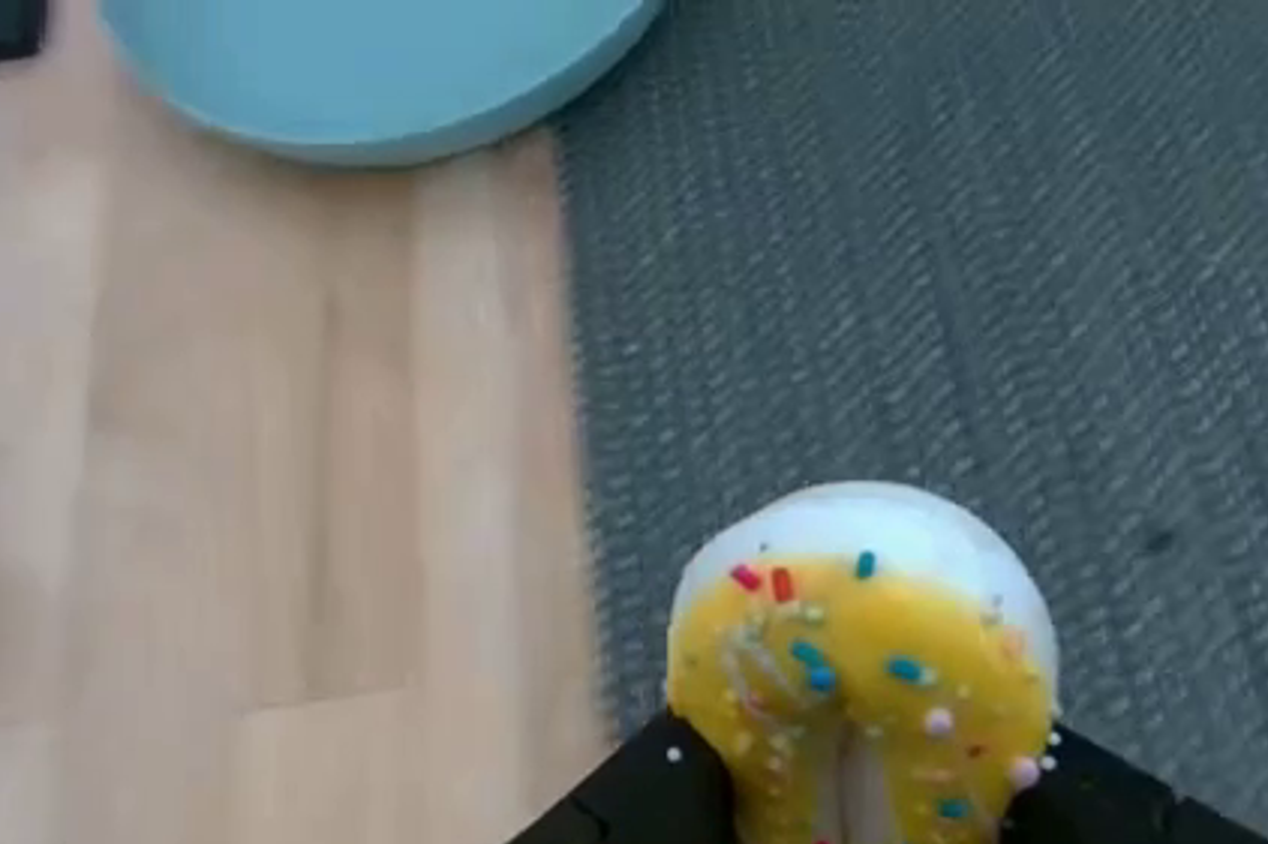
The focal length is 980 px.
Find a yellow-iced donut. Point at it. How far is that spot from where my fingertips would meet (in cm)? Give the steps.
Where the fingertips would meet: pixel (837, 713), depth ≈ 10.9 cm
Yellow-iced donut: pixel (863, 650), depth ≈ 7.4 cm
Forward = object depth - fingertip depth = 7.4 - 10.9 = -3.5 cm
Right of the fingertips ≈ -0.1 cm
Down from the fingertips ≈ -1.1 cm
Distance = sqrt(forward^2 + right^2 + down^2) = sqrt((-3.5)^2 + (-0.1)^2 + (-1.1)^2) = 3.7 cm
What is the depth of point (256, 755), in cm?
22.8
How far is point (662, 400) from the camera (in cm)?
24.8
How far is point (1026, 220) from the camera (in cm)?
25.7
